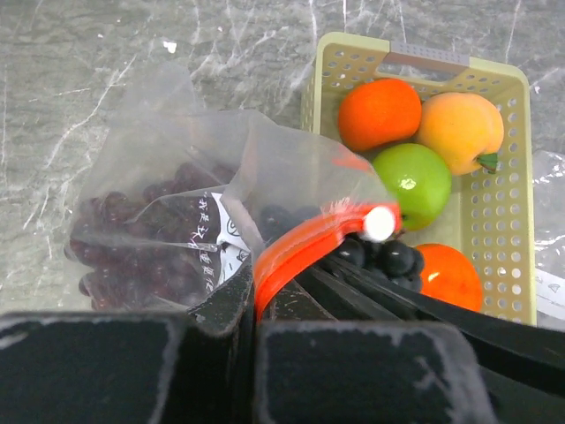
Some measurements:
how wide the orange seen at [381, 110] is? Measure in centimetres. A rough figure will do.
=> 8 cm
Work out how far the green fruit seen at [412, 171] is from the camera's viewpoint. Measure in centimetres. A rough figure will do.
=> 30 cm
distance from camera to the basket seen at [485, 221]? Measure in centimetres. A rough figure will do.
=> 35 cm
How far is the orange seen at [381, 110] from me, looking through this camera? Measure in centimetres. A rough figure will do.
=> 30 cm
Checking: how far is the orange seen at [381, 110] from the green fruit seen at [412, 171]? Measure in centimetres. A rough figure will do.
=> 6 cm
